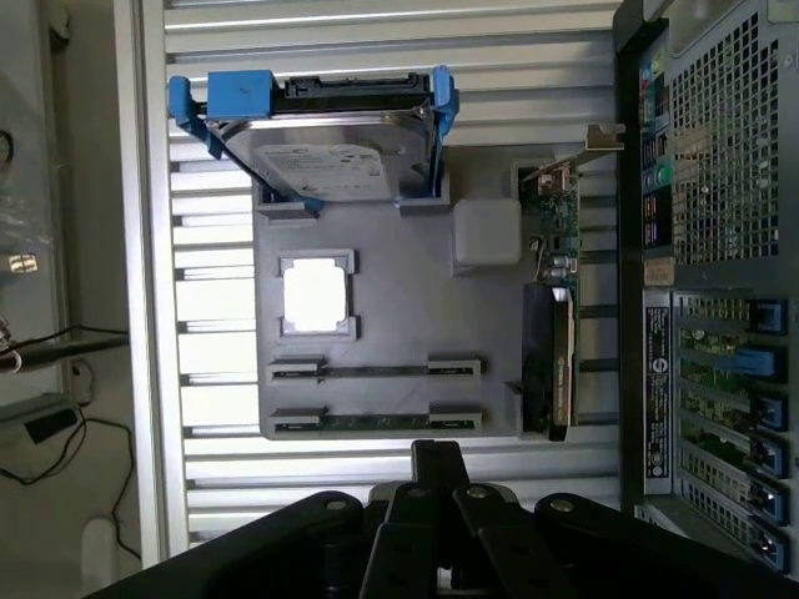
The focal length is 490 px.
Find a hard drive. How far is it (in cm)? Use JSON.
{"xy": [351, 140], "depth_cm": 22.7}
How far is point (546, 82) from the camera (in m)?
0.350
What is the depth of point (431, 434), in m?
0.356
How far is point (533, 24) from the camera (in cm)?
35.0
